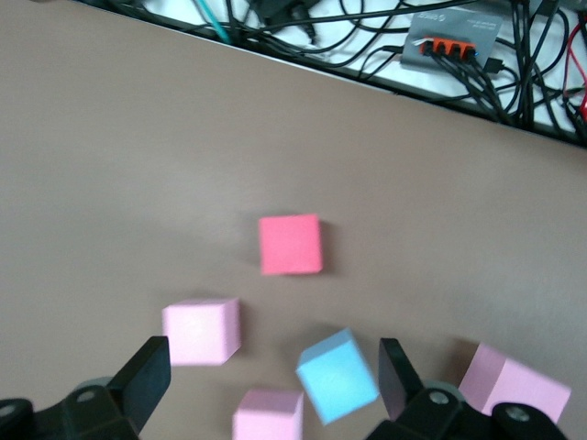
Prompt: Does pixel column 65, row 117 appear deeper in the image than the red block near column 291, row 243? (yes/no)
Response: yes

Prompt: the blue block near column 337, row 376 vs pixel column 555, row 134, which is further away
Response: pixel column 555, row 134

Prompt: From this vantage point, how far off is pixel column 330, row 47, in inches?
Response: 17.4 in

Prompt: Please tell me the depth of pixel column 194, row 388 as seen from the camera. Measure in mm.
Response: 429 mm

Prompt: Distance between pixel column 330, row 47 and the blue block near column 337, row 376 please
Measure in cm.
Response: 38.3 cm

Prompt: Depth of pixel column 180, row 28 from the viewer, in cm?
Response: 47.6 cm

